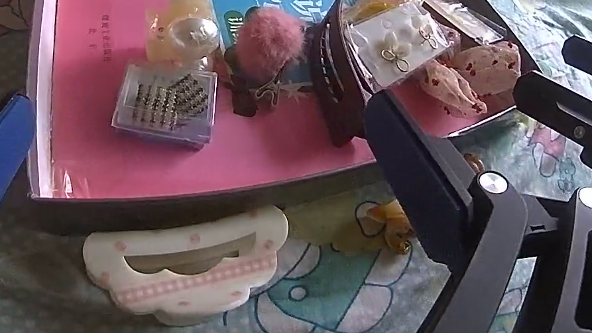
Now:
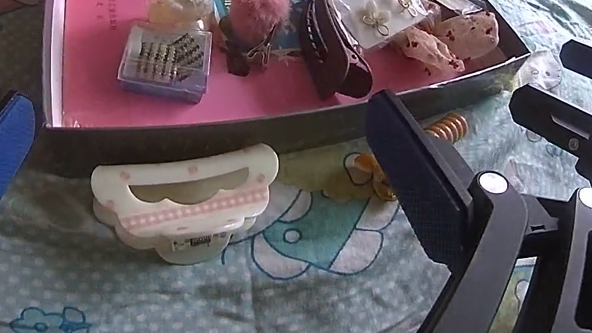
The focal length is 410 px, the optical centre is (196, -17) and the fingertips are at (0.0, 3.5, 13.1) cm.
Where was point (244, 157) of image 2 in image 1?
[251, 221]
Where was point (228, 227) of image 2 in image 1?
[233, 304]
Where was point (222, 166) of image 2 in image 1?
[227, 233]
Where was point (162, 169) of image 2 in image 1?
[161, 237]
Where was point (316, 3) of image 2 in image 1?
[330, 32]
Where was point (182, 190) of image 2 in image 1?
[183, 259]
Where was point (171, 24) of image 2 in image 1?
[171, 61]
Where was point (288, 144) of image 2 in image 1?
[298, 198]
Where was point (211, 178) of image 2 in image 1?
[214, 246]
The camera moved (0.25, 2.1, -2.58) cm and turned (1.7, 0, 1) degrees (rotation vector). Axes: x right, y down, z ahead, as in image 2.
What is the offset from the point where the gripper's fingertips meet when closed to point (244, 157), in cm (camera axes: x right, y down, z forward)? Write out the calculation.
Same point in image 1: (251, 221)
Lens distortion: too large to triangulate
Estimated depth ≈ 15.4 cm
Right of the camera ≈ 1.9 cm
Down from the camera ≈ 7.0 cm
From the fingertips = (right, down, depth) − fingertips = (1.9, 7.0, 15.4) − (0.0, 3.5, 13.1) = (1.9, 3.5, 2.3) cm
Would the fingertips close on that exact spot? no
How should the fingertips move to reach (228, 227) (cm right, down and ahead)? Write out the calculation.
Same point in image 1: (233, 304)
Lens distortion: too large to triangulate
Estimated depth ≈ 13.2 cm
Right of the camera ≈ 1.2 cm
Down from the camera ≈ 9.0 cm
From the fingertips = (right, down, depth) − fingertips = (1.2, 9.0, 13.2) − (0.0, 3.5, 13.1) = (1.2, 5.5, 0.1) cm
Would the fingertips close on that exact spot? no
